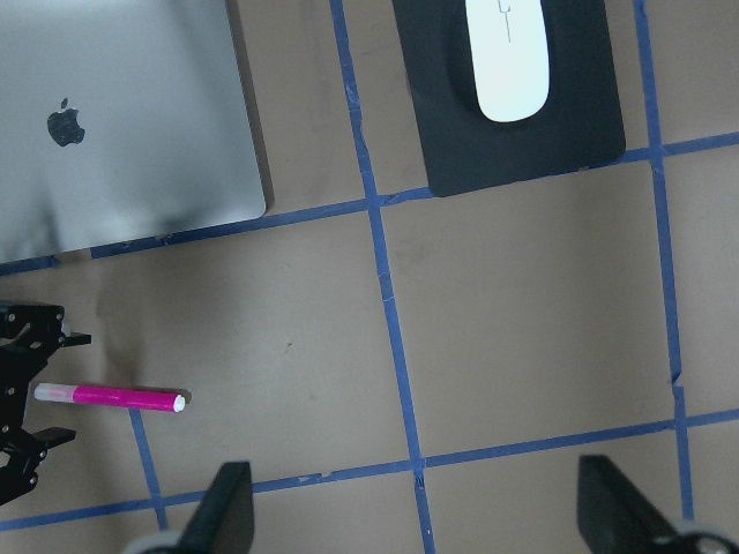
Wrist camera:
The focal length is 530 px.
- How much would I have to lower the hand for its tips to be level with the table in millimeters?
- 307 millimeters
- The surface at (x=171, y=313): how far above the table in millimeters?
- 0 millimeters
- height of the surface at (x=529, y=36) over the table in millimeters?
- 23 millimeters
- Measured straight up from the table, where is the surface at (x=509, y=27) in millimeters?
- 23 millimeters
